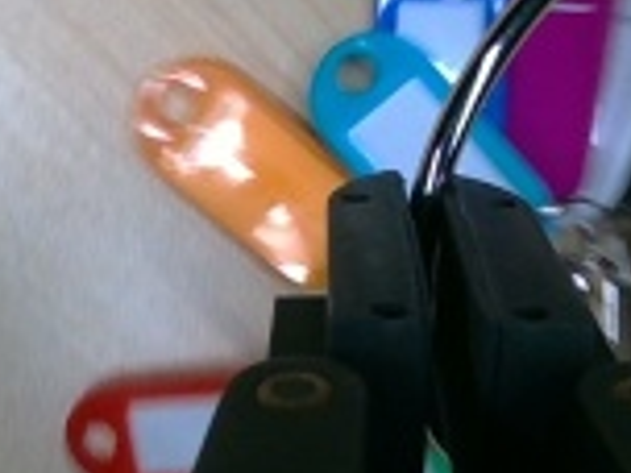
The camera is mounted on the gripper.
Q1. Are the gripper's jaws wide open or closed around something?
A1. Closed around a metal ring

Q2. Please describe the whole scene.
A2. A black gripper reaches in from the bottom of the view over a pale surface. Several plastic tags in orange, teal, red, blue and magenta lie around it, some with pale label areas. The picture is rather blurry, and a few shiny metal pieces are visible on the right.

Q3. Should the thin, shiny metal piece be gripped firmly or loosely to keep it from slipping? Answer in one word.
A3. Firmly

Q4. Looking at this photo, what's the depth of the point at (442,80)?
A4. 143mm

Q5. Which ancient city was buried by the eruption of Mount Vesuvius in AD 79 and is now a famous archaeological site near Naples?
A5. It was the Roman city of Pompeii.

